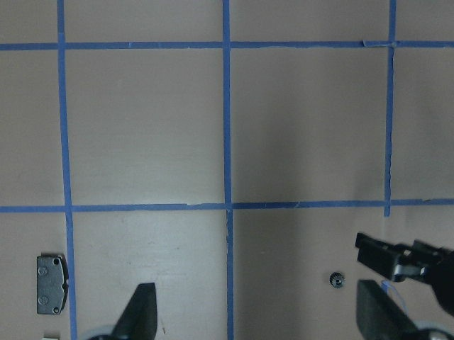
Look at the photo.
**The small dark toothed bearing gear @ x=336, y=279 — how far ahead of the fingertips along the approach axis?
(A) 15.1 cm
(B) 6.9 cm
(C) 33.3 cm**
(C)

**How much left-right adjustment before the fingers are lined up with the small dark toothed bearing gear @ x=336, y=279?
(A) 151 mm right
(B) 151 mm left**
(A)

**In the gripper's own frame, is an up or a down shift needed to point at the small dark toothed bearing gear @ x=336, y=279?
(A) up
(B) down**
(B)

